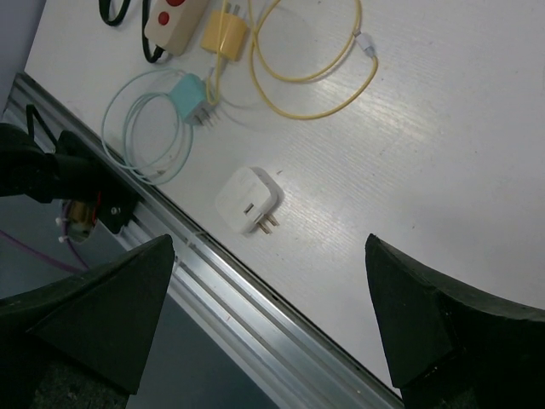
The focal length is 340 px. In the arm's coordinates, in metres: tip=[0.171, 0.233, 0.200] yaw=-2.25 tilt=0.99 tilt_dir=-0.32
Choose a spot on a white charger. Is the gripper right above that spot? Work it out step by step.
White charger: pixel (249, 196)
Going straight down, the gripper lands at: (372, 227)
Gap right in the picture ≈ -0.127 m
Gap up in the picture ≈ 0.031 m
Picture right, in the arm's axes = (cos(yaw), sin(yaw)) = (cos(-2.25), sin(-2.25)) = (-0.628, -0.778)
Picture up, in the arm's axes = (-sin(yaw), cos(yaw)) = (0.778, -0.628)
Move = gap right × picture right + gap up × picture up = -0.127 × (-0.628, -0.778) + 0.031 × (0.778, -0.628) = (0.104, 0.079) m
New position = tip + move = (0.171, 0.233) + (0.104, 0.079) = (0.275, 0.312) m
Distance to move = √(0.104² + 0.079²) = 0.131 m
Lined up (within 0.02 m)? 0.131 ≥ 0.02, so no
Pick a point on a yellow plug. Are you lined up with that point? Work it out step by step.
Yellow plug: pixel (233, 29)
Going straight down, the gripper lands at: (372, 227)
Gap right in the picture ≈ -0.143 m
Gap up in the picture ≈ 0.216 m
Picture right, in the arm's axes = (cos(yaw), sin(yaw)) = (cos(-2.25), sin(-2.25)) = (-0.628, -0.778)
Picture up, in the arm's axes = (-sin(yaw), cos(yaw)) = (0.778, -0.628)
Move = gap right × picture right + gap up × picture up = -0.143 × (-0.628, -0.778) + 0.216 × (0.778, -0.628) = (0.258, -0.024) m
New position = tip + move = (0.171, 0.233) + (0.258, -0.024) = (0.429, 0.209) m
Distance to move = √(0.258² + (-0.024)²) = 0.259 m
Lined up (within 0.02 m)? 0.259 ≥ 0.02, so no
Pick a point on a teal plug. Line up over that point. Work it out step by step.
Teal plug: pixel (188, 95)
Going straight down, the gripper lands at: (372, 227)
Gap right in the picture ≈ -0.202 m
Gap up in the picture ≈ 0.149 m
Picture right, in the arm's axes = (cos(yaw), sin(yaw)) = (cos(-2.25), sin(-2.25)) = (-0.628, -0.778)
Picture up, in the arm's axes = (-sin(yaw), cos(yaw)) = (0.778, -0.628)
Move = gap right × picture right + gap up × picture up = -0.202 × (-0.628, -0.778) + 0.149 × (0.778, -0.628) = (0.243, 0.064) m
New position = tip + move = (0.171, 0.233) + (0.243, 0.064) = (0.414, 0.297) m
Distance to move = √(0.243² + 0.064²) = 0.251 m
Lined up already (within 0.02 m)? 0.251 ≥ 0.02, so no
